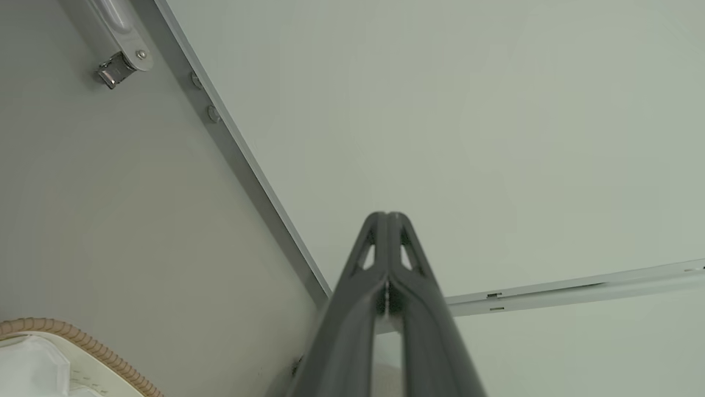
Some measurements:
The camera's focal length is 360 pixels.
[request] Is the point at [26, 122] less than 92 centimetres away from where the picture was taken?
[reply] yes
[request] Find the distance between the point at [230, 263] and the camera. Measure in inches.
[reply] That's 30.1 inches.
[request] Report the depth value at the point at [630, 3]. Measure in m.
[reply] Its depth is about 0.500 metres.
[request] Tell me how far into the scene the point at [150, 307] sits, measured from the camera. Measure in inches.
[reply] 22.4 inches from the camera.
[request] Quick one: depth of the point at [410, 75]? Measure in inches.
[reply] 25.1 inches, roughly.
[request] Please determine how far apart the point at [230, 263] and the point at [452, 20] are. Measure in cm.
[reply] Just about 61.8 centimetres.
